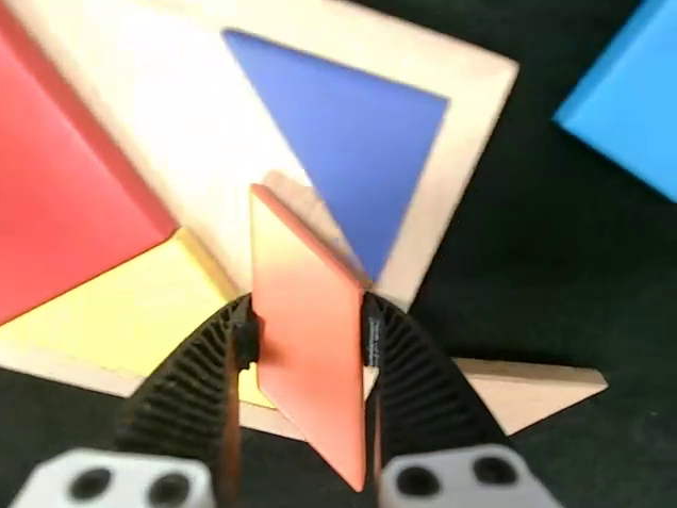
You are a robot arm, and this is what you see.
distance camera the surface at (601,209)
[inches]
It's 4.7 in away.

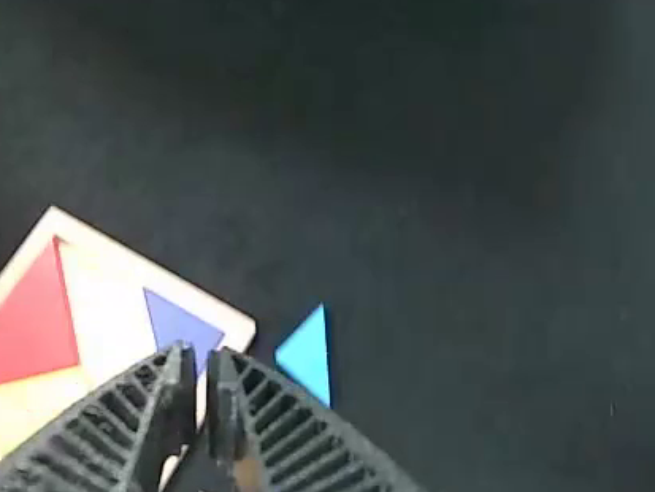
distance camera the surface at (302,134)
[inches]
It's 15.0 in away.

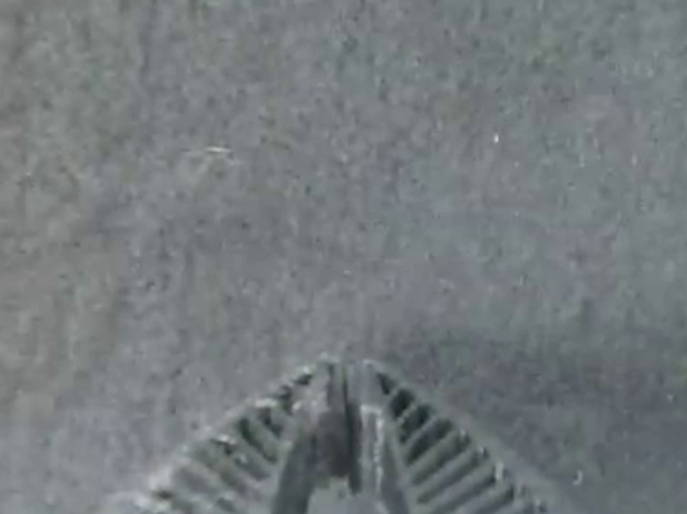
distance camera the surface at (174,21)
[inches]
It's 5.6 in away.

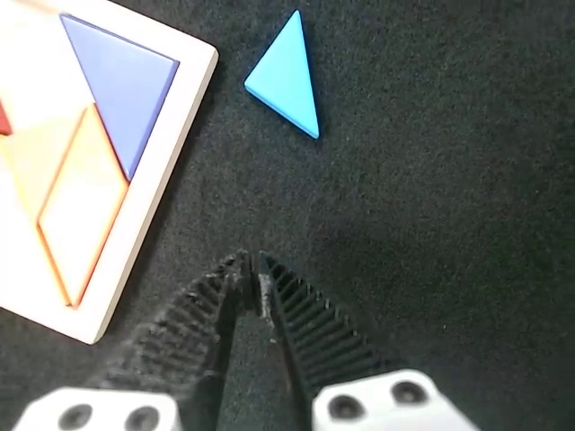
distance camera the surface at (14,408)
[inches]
It's 6.3 in away.

